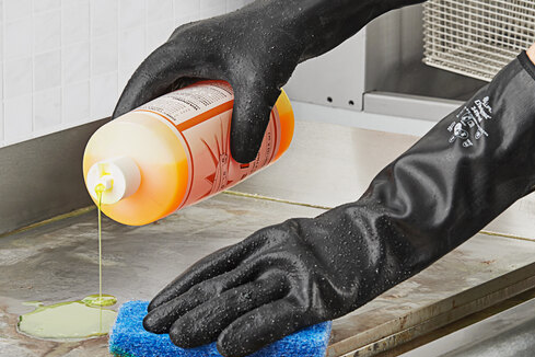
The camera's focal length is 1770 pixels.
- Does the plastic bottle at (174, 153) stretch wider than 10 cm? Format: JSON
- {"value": false}
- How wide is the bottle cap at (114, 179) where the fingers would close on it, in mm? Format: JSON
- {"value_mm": 41}
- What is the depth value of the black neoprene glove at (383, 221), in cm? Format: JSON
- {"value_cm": 127.3}
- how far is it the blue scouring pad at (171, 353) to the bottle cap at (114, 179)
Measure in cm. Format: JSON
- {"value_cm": 14.7}
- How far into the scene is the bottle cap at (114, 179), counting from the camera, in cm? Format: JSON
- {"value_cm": 131.0}
